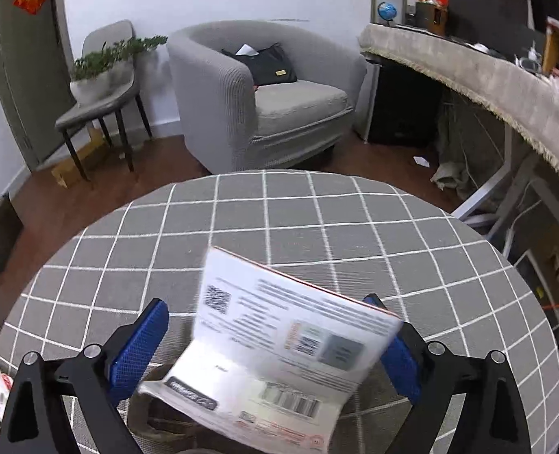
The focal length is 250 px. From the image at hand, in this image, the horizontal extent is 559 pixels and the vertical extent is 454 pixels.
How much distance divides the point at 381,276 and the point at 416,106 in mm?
1429

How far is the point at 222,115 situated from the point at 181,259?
59.3cm

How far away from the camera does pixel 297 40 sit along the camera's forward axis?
0.919 m

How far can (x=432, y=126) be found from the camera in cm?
124.4

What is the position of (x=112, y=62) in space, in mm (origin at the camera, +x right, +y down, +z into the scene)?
(-765, -777, 776)

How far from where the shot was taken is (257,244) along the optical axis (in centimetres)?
16.9

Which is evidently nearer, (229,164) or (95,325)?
(95,325)

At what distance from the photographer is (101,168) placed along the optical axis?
1.187 meters

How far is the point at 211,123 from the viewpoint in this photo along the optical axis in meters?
0.717

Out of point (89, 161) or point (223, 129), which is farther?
point (89, 161)

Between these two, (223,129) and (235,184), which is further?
(223,129)

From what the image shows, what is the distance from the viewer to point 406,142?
1.336 m

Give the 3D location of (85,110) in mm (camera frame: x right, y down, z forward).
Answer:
(-860, -531, 777)

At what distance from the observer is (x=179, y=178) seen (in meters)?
1.084

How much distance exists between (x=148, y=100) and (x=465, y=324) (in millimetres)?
1627

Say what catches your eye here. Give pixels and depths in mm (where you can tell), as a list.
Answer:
- covered desk (488,75)
- grey armchair (264,95): 831 mm

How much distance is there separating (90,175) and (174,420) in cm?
155.5

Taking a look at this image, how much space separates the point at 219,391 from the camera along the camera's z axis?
8.5cm
